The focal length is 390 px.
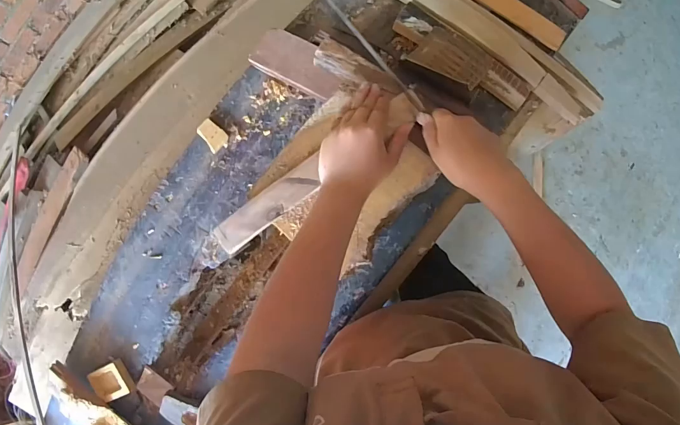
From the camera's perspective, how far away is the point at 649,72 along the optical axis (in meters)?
1.25

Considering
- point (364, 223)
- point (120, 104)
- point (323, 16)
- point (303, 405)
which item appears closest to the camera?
point (303, 405)

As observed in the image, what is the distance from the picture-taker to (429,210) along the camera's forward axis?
609 mm

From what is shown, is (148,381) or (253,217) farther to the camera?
(148,381)

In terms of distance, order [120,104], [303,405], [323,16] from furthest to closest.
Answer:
[120,104] > [323,16] > [303,405]

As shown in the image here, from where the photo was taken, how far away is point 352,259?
1.501ft

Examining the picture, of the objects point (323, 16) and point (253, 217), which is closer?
point (253, 217)

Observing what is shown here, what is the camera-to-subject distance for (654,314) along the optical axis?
1242 millimetres

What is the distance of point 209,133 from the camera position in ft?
2.02

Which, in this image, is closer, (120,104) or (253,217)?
(253,217)

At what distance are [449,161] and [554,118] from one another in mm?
519

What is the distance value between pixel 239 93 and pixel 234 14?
45.3 centimetres

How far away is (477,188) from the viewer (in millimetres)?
369

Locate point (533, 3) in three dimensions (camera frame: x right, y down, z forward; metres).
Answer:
(0.353, -0.399, 0.594)

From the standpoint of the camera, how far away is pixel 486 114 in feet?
1.99

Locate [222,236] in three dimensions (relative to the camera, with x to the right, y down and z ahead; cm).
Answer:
(-14.5, 2.9, 46.6)

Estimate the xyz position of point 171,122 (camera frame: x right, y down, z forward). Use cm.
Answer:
(-44.2, -23.2, 93.7)

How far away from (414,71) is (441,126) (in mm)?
250

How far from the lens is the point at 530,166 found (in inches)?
49.37

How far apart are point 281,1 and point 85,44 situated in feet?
2.32

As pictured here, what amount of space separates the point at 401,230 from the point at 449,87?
0.24 metres

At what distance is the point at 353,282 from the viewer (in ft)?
2.00

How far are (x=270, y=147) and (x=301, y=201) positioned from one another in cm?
19.1
